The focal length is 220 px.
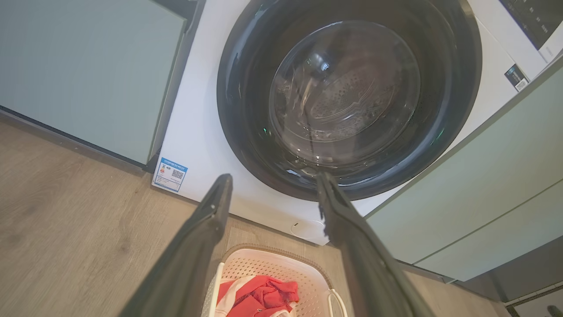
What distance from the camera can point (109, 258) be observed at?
0.45 metres

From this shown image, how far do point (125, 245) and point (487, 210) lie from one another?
1068mm

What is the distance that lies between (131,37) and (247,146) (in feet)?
0.93

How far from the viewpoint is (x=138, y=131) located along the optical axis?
49.3 cm

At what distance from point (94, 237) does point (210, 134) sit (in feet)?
1.15

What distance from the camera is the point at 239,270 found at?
52.8 cm

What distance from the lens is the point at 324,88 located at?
1.436ft

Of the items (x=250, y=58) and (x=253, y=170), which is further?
(x=253, y=170)

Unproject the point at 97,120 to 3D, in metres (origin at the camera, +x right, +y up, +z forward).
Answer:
(-0.417, 0.071, 0.477)

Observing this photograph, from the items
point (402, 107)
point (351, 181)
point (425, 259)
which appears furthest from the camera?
point (425, 259)

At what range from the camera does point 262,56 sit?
0.36m

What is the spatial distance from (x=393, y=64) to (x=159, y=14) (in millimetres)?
417

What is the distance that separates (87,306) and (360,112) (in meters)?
0.67

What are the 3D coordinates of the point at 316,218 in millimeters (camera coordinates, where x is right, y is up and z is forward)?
(111, -205, 664)

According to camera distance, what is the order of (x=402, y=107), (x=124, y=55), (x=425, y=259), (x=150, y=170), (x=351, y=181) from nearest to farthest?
(x=124, y=55) → (x=402, y=107) → (x=351, y=181) → (x=150, y=170) → (x=425, y=259)

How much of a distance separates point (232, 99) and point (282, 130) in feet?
0.42

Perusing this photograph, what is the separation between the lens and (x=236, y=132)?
1.442 ft

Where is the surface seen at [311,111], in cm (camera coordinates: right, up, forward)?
(6.7, 8.8, 46.7)

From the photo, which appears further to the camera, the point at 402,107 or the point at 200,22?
the point at 402,107

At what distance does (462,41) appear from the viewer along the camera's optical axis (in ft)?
1.10

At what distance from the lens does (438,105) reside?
0.41 m

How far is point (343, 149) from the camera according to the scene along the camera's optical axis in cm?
50.8

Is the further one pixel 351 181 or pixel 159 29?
pixel 351 181
